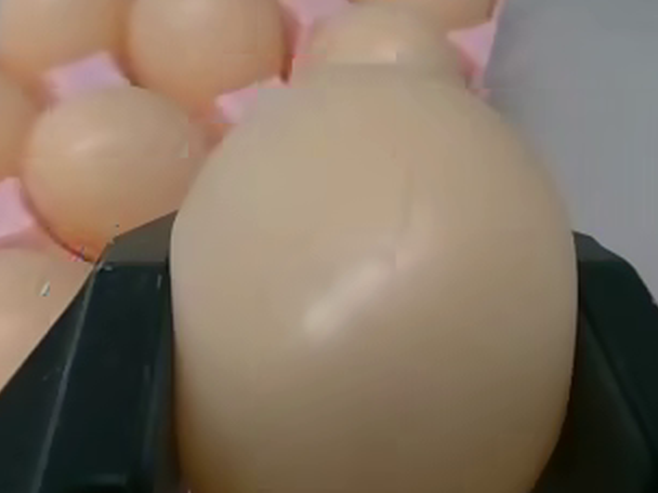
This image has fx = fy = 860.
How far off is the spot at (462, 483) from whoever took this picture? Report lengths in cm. The depth is 7.0 cm.
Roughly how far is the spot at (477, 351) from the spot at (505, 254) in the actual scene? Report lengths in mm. Somewhere around 8 mm.
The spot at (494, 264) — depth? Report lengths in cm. About 6.9 cm from the camera.
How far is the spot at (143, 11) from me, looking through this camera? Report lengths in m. Maybe 0.202 m.
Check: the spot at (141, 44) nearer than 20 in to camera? Yes
